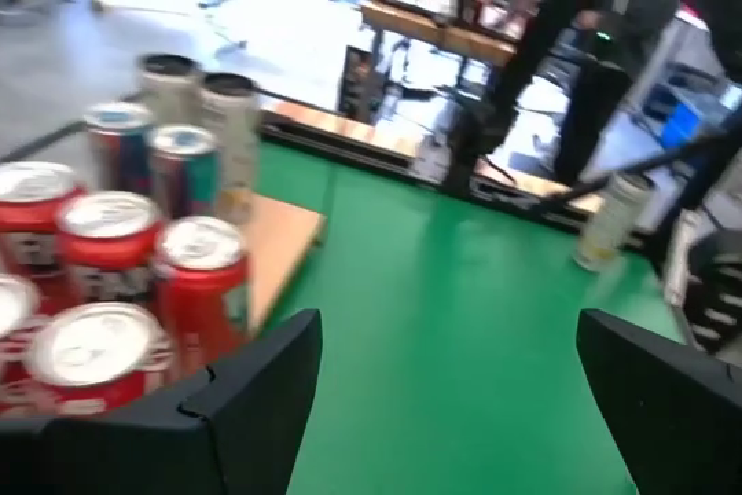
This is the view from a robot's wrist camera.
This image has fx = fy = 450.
lateral move to align with the blue-tabbed can at pixel <187, 173>: Left 20.0 centimetres.
the blue-tabbed can at pixel <187, 173> depth along approach from the gripper tips: 27.8 centimetres.
the silver-topped can at pixel <168, 70> distance along gripper axis: 36.8 centimetres.
fingertip-to-tall can at pixel <25, 187> lateral offset: Left 27.3 centimetres.
claw alignment to the silver-topped can at pixel <168, 70>: Left 24.8 centimetres / up 7.4 centimetres.
the tall can at pixel <25, 187> forward separation from the jaw tips along the gripper's pointing direction: 19.9 centimetres.
the canned beverage at pixel <202, 266> left/right of gripper: Left.
